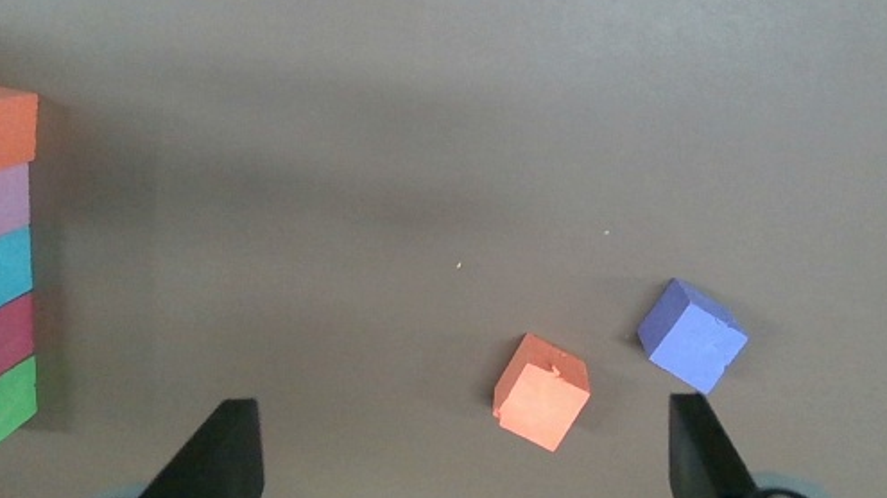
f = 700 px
From the hand's current position, the orange block at pixel (542, 391) is to the right.
Depth-wise, along the approach, the orange block at pixel (542, 391) lies in front of the fingers by thirty-eight centimetres.
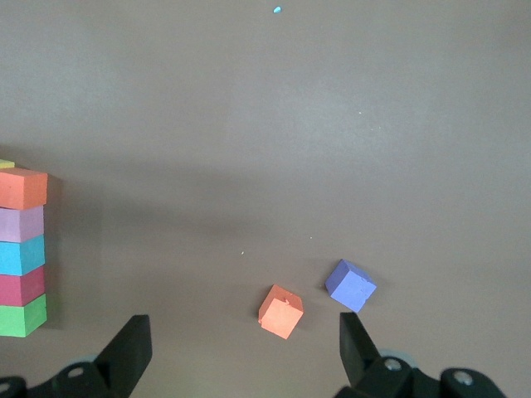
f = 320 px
From the hand's current position, the orange block at pixel (280, 311) is to the right.
Depth-wise, along the approach, the orange block at pixel (280, 311) lies in front of the fingers by thirty-eight centimetres.
